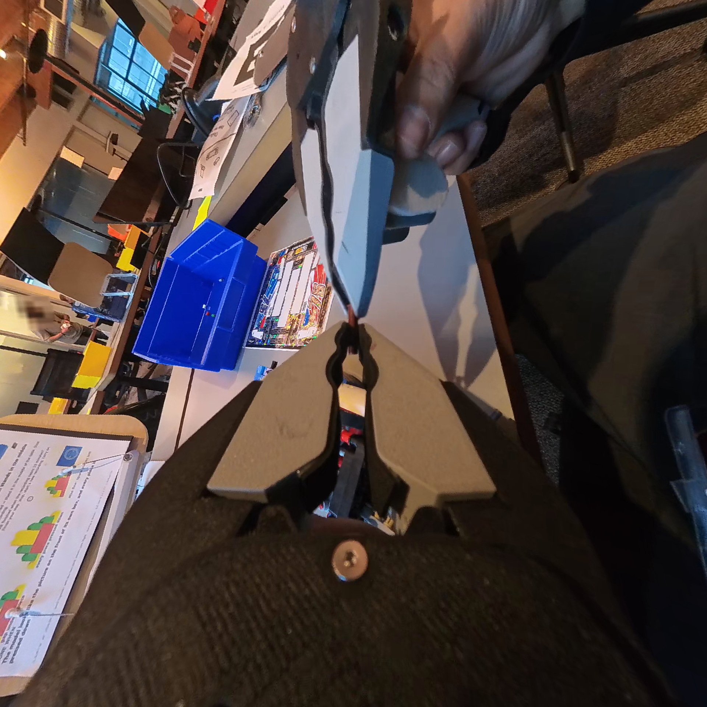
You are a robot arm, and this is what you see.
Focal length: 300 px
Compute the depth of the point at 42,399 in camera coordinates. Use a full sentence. The range from the camera to the point at 42,399 is 431.5 cm.
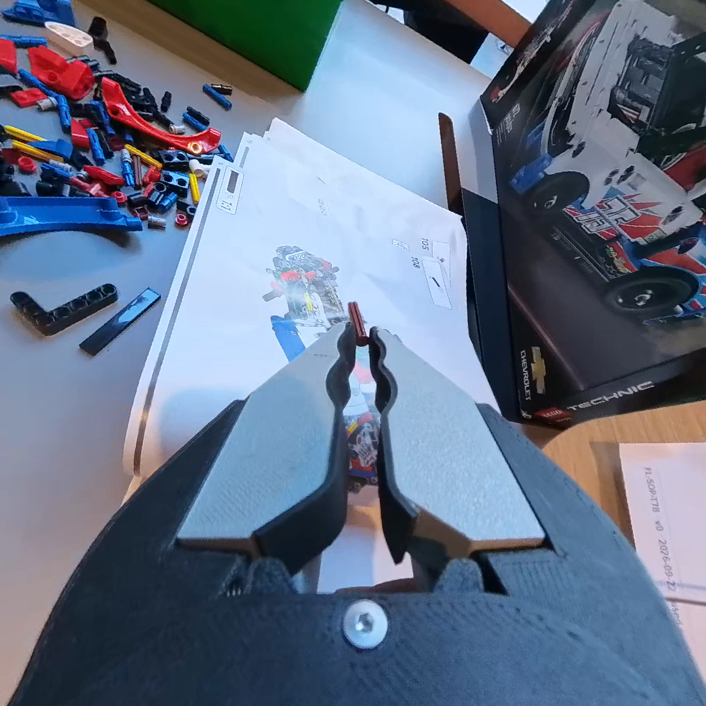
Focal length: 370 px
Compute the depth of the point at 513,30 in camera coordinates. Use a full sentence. The range from the camera to the point at 513,30 is 51.0 cm.
